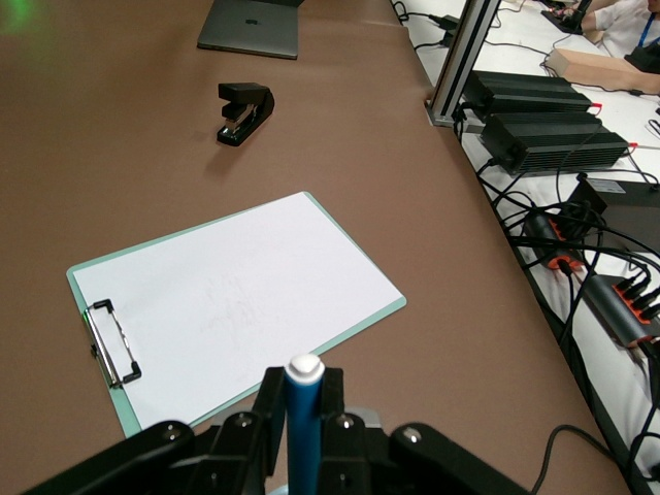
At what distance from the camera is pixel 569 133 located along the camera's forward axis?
72.5 cm

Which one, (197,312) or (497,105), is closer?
(197,312)

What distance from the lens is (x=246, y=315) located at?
1.381ft

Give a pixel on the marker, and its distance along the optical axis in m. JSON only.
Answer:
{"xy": [302, 423], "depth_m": 0.156}

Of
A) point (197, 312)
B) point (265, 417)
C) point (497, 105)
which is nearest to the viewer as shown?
point (265, 417)

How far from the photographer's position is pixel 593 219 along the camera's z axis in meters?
0.531

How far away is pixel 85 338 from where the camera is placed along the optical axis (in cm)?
37.7

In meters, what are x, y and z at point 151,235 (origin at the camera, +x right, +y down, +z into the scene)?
(-0.216, -0.016, 0.474)

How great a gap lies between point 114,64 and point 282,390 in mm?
803

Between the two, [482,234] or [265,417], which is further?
[482,234]

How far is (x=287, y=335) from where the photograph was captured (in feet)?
1.355

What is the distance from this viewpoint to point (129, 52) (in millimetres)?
772

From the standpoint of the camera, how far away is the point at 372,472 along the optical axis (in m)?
0.104

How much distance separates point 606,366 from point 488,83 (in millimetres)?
595

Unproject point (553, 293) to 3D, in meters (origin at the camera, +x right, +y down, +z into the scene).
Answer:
(0.296, 0.059, 0.532)

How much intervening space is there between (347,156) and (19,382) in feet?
1.650

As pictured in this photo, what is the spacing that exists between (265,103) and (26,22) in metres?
0.544

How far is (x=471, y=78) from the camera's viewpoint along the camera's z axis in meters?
0.843
